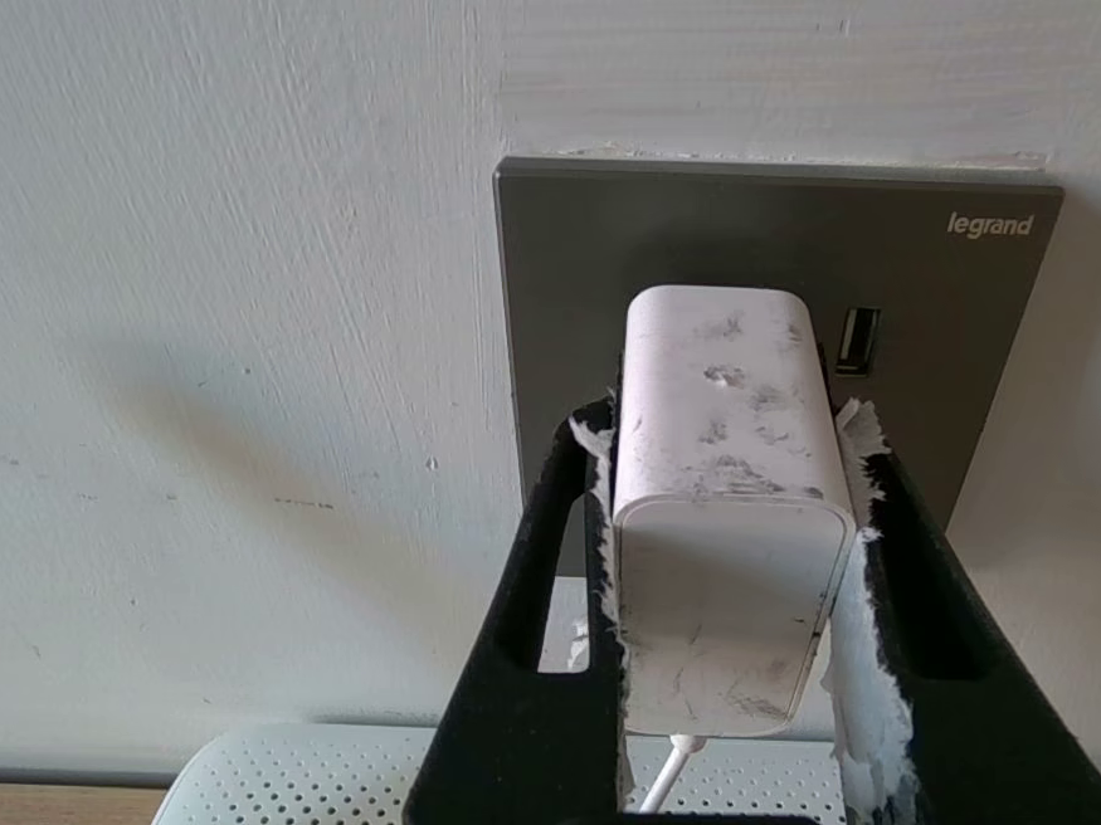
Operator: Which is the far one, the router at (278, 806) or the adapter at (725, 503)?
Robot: router
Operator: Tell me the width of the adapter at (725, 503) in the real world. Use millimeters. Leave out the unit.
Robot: 29
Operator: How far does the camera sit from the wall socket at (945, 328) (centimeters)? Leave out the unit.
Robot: 14.8
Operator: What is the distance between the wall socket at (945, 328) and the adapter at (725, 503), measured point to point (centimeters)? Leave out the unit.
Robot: 7.4
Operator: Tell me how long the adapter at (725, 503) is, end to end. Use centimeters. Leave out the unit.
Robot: 6.9
